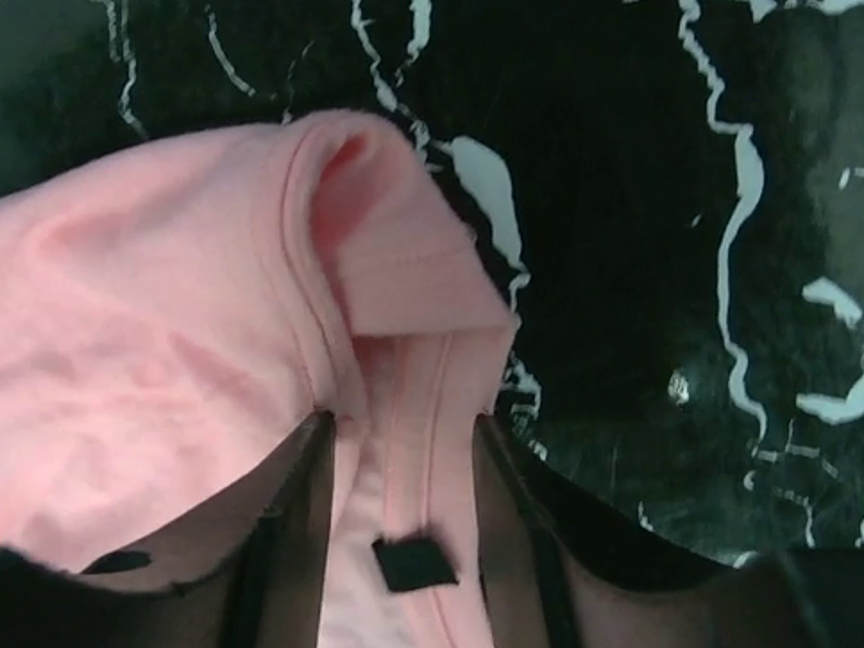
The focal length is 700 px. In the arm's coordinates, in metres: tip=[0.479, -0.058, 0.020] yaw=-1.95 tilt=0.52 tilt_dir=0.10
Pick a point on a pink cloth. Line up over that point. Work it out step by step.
Pink cloth: at (70, 357)
Where the gripper would land: (407, 419)
Offset right in the image ≈ -0.079 m
Offset up in the image ≈ 0.009 m
Image right, in the arm's axes = (cos(yaw), sin(yaw)) = (cos(-1.95), sin(-1.95)) = (-0.370, -0.929)
Image up, in the arm's axes = (-sin(yaw), cos(yaw)) = (0.929, -0.370)
Move = offset right × image right + offset up × image up = -0.079 × (-0.370, -0.929) + 0.009 × (0.929, -0.370) = (0.038, 0.070) m
Target = tip + move = (0.479, -0.058) + (0.038, 0.070) = (0.517, 0.012) m
Length of the move = √(0.038² + 0.070²) = 0.080 m
Lined up before the move (within 0.02 m)? 0.080 ≥ 0.02, so no
